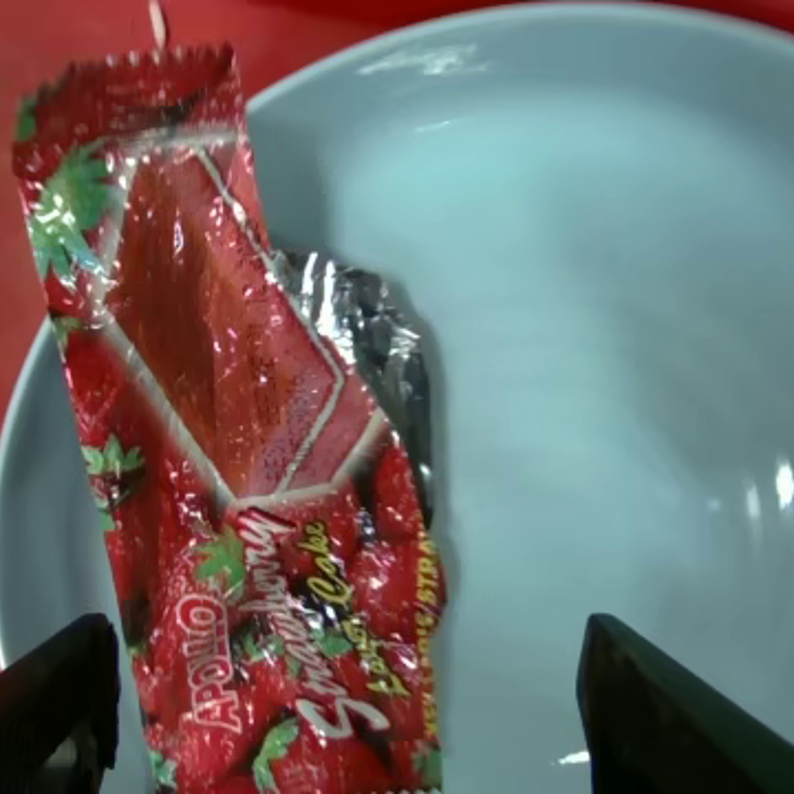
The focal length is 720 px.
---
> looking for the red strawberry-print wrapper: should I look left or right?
left
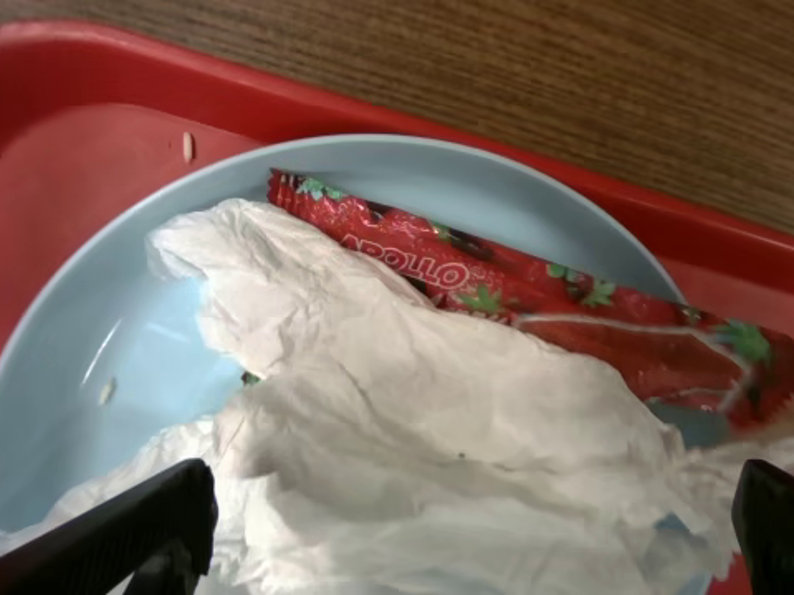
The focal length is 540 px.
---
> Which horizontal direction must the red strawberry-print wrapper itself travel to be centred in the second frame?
left
